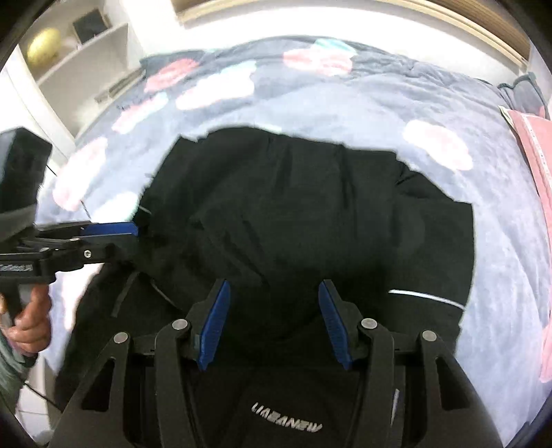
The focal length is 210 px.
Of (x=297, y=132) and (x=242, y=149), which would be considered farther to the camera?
(x=297, y=132)

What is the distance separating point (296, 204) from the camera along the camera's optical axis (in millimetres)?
246

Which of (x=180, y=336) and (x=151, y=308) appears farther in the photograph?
(x=151, y=308)

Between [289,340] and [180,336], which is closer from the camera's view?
[180,336]

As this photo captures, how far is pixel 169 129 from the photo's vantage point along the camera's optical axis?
420mm

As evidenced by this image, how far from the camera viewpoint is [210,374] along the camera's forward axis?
0.179 m

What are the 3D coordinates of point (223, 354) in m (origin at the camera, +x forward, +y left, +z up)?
(0.188, 0.055, -0.132)

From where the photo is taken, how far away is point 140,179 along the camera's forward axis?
1.171 feet

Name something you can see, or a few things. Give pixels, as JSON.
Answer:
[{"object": "white logo", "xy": [284, 421]}]

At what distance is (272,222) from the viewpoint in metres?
0.240

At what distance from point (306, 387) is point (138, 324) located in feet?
0.702

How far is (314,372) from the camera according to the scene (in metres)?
0.167

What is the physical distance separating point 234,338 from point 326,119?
1.264 ft

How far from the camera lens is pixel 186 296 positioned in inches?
8.66

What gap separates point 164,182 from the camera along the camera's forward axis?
29.1 cm

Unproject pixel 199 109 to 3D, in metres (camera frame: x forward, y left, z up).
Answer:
(0.431, 0.185, 0.288)

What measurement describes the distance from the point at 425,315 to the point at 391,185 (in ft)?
0.540

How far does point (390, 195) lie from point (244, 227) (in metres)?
0.184
